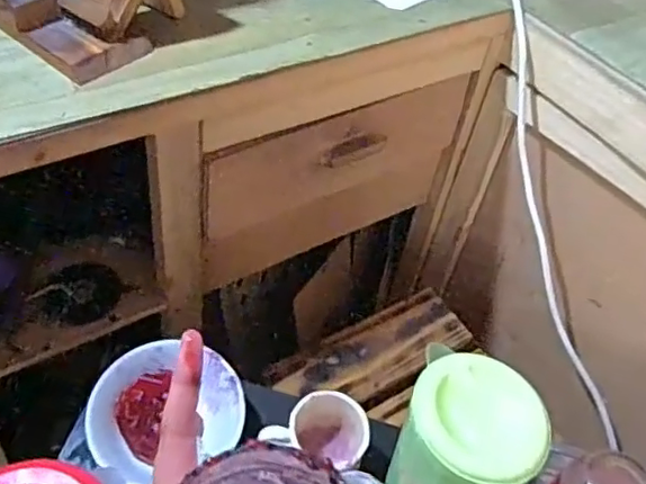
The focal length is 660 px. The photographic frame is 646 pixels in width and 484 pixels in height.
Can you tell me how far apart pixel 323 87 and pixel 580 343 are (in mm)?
537

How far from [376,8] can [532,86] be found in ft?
0.75

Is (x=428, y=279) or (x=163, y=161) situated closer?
(x=163, y=161)

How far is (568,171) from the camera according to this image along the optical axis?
2.880 ft

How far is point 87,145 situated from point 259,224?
0.28m

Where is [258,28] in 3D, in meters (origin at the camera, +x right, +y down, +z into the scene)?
(-0.076, -0.250, 0.740)

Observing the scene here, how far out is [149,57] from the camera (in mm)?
670

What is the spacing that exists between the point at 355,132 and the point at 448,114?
20.5 centimetres

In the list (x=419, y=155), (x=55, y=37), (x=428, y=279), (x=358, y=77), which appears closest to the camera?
(x=55, y=37)

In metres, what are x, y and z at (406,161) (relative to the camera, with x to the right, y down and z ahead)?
(0.124, -0.122, 0.979)

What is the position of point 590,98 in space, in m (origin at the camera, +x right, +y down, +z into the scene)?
(0.321, -0.175, 0.793)

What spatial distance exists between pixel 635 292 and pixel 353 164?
0.40 metres

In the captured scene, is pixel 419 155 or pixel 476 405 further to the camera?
pixel 419 155

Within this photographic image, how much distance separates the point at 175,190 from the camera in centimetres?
73.2

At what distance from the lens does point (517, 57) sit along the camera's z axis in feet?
2.76

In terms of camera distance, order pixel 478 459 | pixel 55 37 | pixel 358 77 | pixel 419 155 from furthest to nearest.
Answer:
pixel 419 155
pixel 358 77
pixel 55 37
pixel 478 459

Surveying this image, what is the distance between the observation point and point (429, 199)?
3.581ft

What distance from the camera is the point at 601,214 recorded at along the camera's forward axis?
87.3 cm

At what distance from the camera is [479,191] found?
40.37 inches

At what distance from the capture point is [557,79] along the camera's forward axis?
32.20 inches

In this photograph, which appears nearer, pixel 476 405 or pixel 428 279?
pixel 476 405

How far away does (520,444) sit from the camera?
1.814 feet

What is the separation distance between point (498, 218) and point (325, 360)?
0.34 metres
